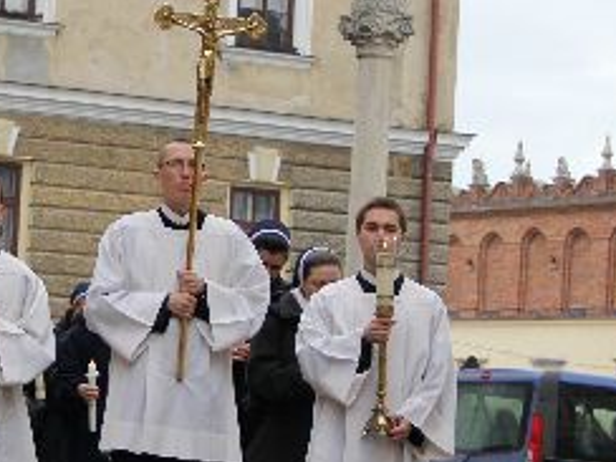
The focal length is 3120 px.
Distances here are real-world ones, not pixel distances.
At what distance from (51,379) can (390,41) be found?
1310cm

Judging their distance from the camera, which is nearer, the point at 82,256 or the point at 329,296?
the point at 329,296

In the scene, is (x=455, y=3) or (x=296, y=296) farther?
(x=455, y=3)

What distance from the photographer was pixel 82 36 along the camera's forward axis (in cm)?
4045

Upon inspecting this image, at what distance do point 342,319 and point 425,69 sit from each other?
99.9ft

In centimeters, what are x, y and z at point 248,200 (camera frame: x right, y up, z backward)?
(-78, 40, -4133)

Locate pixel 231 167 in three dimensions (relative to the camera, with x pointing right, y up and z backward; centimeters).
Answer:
(-101, 83, -4103)

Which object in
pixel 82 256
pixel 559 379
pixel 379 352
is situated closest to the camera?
pixel 379 352

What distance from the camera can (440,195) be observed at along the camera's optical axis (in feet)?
140

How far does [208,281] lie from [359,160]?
62.6 feet

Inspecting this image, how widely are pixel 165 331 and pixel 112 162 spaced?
2797cm

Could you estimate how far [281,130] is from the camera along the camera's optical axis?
4132 cm

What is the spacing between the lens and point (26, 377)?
1262 cm

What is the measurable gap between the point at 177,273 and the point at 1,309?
0.75 m

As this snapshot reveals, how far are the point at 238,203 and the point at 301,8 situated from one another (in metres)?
2.83

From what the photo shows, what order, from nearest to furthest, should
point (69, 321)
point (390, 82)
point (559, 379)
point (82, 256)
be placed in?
point (69, 321) < point (559, 379) < point (390, 82) < point (82, 256)

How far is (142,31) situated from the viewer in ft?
134

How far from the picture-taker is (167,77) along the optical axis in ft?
134

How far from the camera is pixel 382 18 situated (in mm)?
31263

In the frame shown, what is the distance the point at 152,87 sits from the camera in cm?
4082

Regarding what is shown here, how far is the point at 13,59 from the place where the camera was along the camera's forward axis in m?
39.9

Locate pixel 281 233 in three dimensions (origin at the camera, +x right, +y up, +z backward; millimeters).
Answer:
(-127, -12, -14937)
